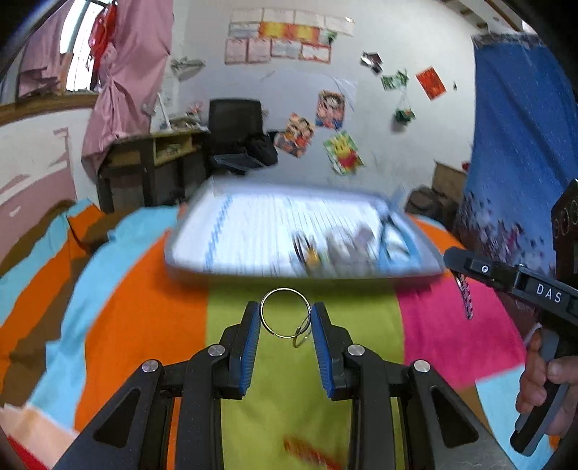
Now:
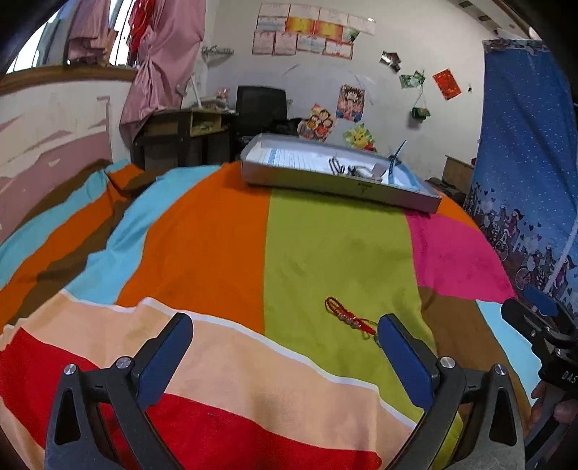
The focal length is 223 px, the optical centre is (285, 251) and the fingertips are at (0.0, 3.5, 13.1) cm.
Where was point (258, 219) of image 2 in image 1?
[191, 347]
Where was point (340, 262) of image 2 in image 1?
[305, 393]
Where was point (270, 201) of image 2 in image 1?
[207, 314]
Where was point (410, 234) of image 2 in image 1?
[404, 329]
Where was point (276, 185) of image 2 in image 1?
[217, 282]
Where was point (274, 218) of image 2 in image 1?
[211, 343]
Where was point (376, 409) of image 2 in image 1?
out of view
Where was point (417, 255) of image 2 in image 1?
[411, 357]
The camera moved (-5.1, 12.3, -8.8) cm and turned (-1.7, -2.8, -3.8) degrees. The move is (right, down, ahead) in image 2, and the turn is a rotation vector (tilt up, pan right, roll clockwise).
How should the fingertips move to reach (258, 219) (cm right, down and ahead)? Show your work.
In image 1: (191, 347)
Lens distortion: too large to triangulate
Depth ≈ 28.8 cm
Right of the camera = (x - centre x) × depth / focal length = (258 - 285) × 28.8 / 223 = -3.5 cm
Down from the camera = (y - centre y) × depth / focal length = (219 - 251) × 28.8 / 223 = -4.1 cm
Offset = (right, down, depth) - fingertips = (-3.5, -4.1, 28.8) - (0.0, 3.5, 13.1) = (-3.5, -7.6, 15.7) cm
Is that point where the fingertips would close? no
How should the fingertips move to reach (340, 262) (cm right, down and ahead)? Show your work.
In image 1: (305, 393)
Lens distortion: too large to triangulate
Depth ≈ 27.9 cm
Right of the camera = (x - centre x) × depth / focal length = (340 - 285) × 27.9 / 223 = 6.9 cm
Down from the camera = (y - centre y) × depth / focal length = (262 - 251) × 27.9 / 223 = 1.4 cm
Offset = (right, down, depth) - fingertips = (6.9, 1.4, 27.9) - (0.0, 3.5, 13.1) = (6.9, -2.1, 14.8) cm
Is that point where the fingertips would close? no
